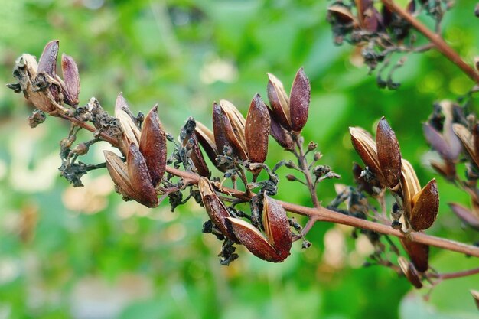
i need the depth for the seed pod seen at (154, 146)
Options: 90 millimetres | 136 millimetres
136 millimetres
What is the distance between the camera and the split seed pod seen at (257, 130)?
Options: 143 millimetres | 225 millimetres
143 millimetres
What distance separates the surface at (402, 187) from the camera?
Options: 149 millimetres | 328 millimetres | 221 millimetres
149 millimetres
What's the camera depth reading for the surface at (426, 218)?
Options: 301 millimetres | 33 millimetres | 69 millimetres | 144 millimetres
144 millimetres
Distance from camera to the surface at (29, 83): does it exceed 300 millimetres?
Options: No | Yes
No
What's the z-distance of the surface at (375, 160) from the camera?
Options: 80 millimetres | 146 millimetres
146 millimetres
